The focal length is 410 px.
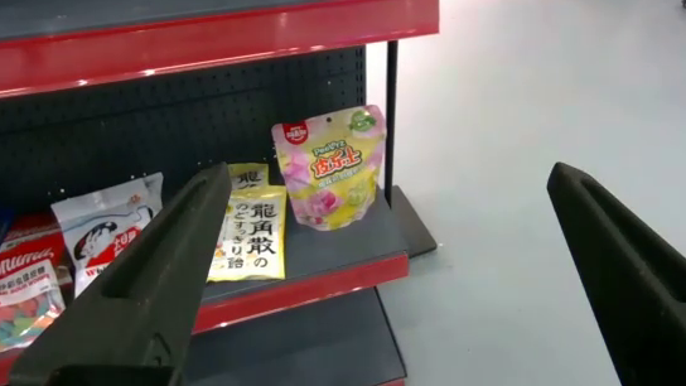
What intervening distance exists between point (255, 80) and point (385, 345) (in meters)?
0.682

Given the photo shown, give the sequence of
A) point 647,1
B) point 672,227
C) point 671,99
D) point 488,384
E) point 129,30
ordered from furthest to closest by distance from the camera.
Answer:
point 647,1, point 671,99, point 672,227, point 488,384, point 129,30

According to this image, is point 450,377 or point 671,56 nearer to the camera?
point 450,377

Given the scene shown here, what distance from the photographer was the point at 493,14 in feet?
7.662

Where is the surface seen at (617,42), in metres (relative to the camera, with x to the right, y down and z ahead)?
(1.474, -0.808, 2.180)

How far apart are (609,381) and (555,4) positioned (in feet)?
7.264

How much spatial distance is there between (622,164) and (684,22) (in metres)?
1.449

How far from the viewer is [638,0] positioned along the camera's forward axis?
2.514 meters

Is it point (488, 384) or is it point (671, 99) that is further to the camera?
point (671, 99)

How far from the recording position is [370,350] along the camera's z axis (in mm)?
1008

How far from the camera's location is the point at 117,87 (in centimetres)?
70.3

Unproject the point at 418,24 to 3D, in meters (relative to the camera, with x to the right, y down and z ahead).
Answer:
(0.071, -0.156, 0.384)

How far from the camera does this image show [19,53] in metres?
0.325

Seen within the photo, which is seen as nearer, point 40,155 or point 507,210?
point 40,155

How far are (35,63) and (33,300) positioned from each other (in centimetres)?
45.0

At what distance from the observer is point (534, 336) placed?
1119mm

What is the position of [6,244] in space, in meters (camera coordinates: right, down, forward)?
(-0.553, 0.084, 0.709)

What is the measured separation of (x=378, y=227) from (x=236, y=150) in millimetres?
321

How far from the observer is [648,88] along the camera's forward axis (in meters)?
1.934

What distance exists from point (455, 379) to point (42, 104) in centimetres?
104.8

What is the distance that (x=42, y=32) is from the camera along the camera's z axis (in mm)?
327

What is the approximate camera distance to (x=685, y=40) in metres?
2.215

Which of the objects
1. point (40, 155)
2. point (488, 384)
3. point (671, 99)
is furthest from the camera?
point (671, 99)
